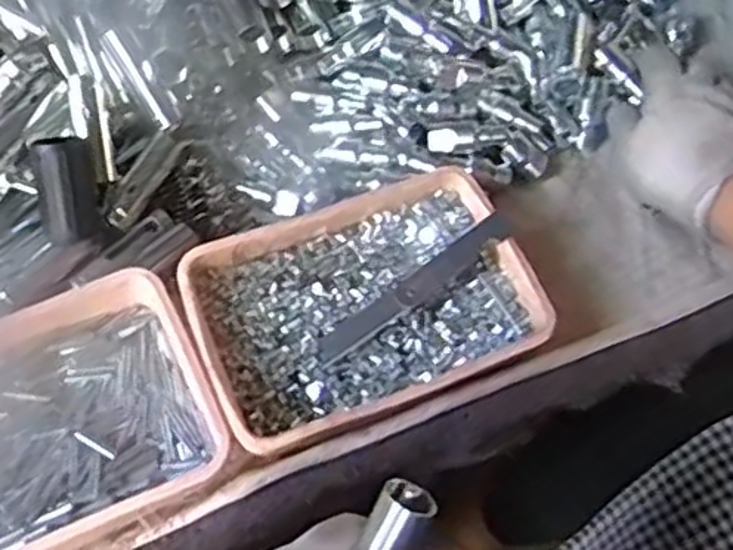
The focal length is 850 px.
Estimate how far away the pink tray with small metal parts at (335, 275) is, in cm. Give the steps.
Edges: (204, 365), (516, 243)
Real size ≈ 20.5 cm
Apparent size = √((516 − 204)² + (365 − 243)²) = 335 px
Distance from the camera = focal length × real size ÷ apparent size = 850 × 20.5 ÷ 335 = 52.0 cm
